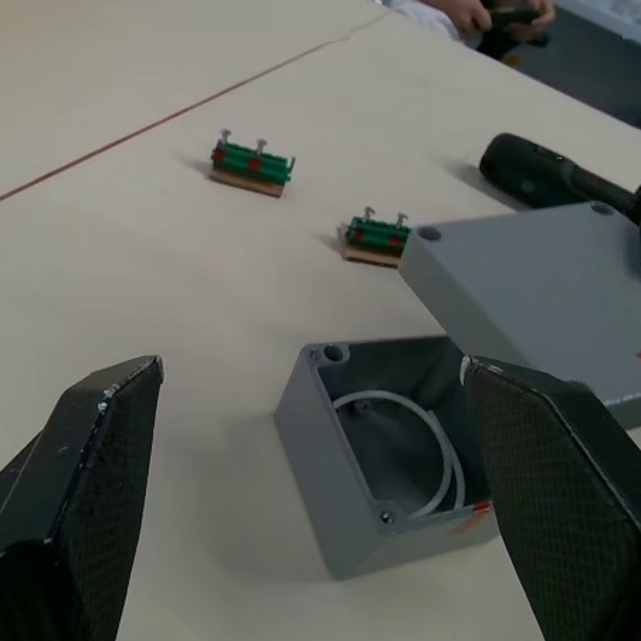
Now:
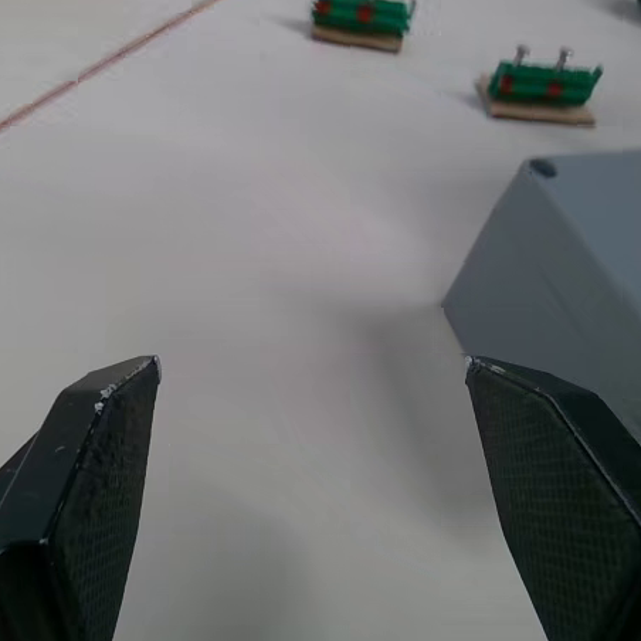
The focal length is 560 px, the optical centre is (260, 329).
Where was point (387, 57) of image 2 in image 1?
[270, 200]
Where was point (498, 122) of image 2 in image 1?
[350, 263]
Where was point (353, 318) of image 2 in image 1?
[201, 421]
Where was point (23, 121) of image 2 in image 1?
out of view
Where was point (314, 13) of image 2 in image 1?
[213, 158]
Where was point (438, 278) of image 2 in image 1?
[276, 392]
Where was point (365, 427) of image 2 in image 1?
[194, 511]
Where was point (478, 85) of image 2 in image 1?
[339, 232]
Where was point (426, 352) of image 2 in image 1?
[255, 452]
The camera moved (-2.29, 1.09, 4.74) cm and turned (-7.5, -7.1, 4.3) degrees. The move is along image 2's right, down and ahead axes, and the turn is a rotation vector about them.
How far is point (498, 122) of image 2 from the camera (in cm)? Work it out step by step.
In image 1: (350, 263)
Lens distortion: small
With the camera's turn undone = (350, 263) rotated by (7.5, 7.1, -4.3) degrees = (418, 174)
Shift in x = 418 - 498 = -80 px
Pixels from centre = 418 - 260 = 158 px
Depth = (focal length × move right - pixels from centre × move ahead) / shift = (560 × (-2.29) - 158 × 4.74) / (-80) = (-1282.4 - 748.92) / (-80) = -2031.32 / (-80) = 25.4 cm
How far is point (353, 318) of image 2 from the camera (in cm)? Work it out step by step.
In image 1: (201, 421)
Lens distortion: small
With the camera's turn undone = (201, 421) rotated by (7.5, 7.1, -4.3) degrees = (275, 348)
Shift in x = 275 - 353 = -78 px
Pixels from centre = 275 - 260 = 15 px
Depth = (focal length × move right - pixels from centre × move ahead) / shift = (560 × (-2.29) - 15 × 4.74) / (-78) = (-1282.4 - 71.1) / (-78) = -1353.5 / (-78) = 17.4 cm
